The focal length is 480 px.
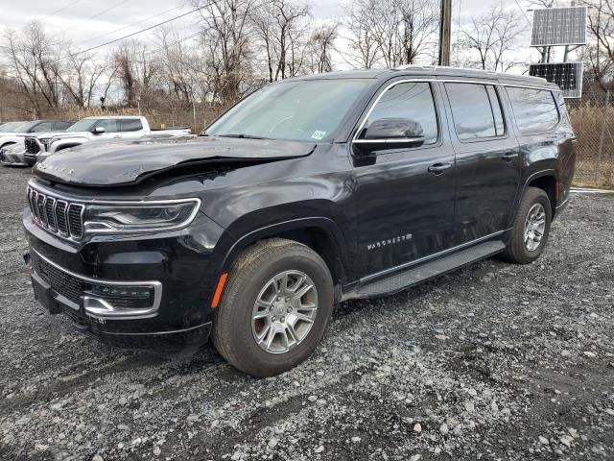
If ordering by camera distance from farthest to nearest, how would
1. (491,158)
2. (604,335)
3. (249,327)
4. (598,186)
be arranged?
1. (598,186)
2. (491,158)
3. (604,335)
4. (249,327)

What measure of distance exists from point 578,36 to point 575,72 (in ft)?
8.52

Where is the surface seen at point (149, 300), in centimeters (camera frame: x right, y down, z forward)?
(-82, 36, 250)

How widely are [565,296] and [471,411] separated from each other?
7.41 ft

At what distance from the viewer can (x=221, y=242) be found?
2584mm

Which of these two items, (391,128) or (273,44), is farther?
(273,44)

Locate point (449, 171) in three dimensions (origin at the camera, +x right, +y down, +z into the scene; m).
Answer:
(1.15, -0.48, 3.88)

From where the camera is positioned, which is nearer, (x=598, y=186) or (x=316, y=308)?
(x=316, y=308)

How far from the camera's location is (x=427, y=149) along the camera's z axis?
3.77 meters

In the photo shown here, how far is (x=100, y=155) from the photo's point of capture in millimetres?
2799

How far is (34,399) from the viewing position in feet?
9.24

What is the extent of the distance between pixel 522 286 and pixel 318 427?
2.95 meters

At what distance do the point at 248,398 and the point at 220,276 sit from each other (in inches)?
30.5

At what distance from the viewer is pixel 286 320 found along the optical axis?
9.96ft

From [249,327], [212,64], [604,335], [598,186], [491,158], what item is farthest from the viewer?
[212,64]

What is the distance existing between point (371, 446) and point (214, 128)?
2909 mm

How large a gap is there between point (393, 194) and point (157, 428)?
7.00 ft

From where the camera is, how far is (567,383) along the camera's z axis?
9.75 ft

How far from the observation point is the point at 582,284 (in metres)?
4.68

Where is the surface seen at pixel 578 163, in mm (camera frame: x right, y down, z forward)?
(7146, -1758, 12688)

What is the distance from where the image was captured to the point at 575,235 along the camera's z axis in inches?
257

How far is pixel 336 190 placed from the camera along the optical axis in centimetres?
311

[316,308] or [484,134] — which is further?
[484,134]
